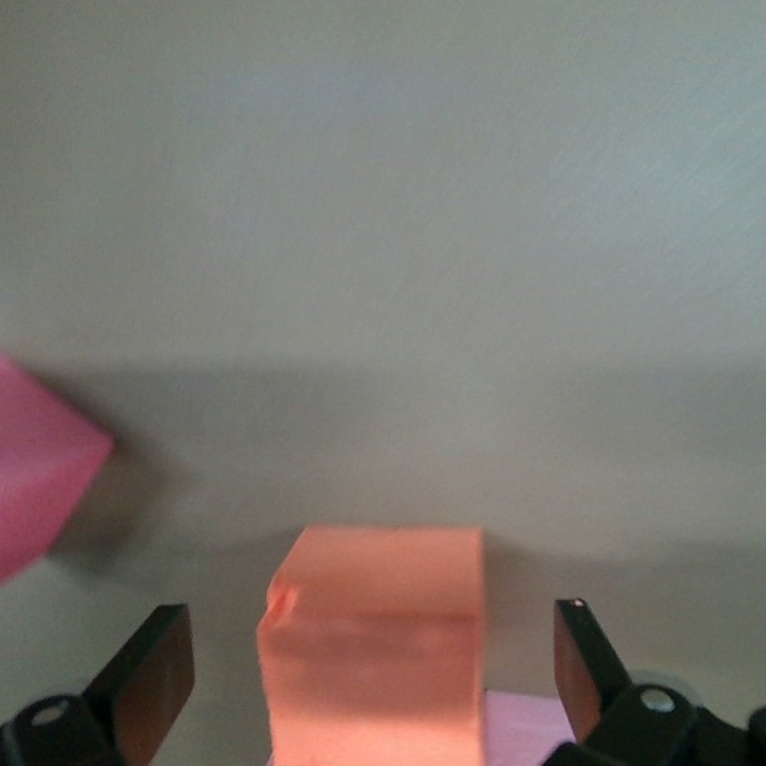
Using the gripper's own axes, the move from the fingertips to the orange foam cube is 1 mm left, 7 mm down and 1 mm forward.
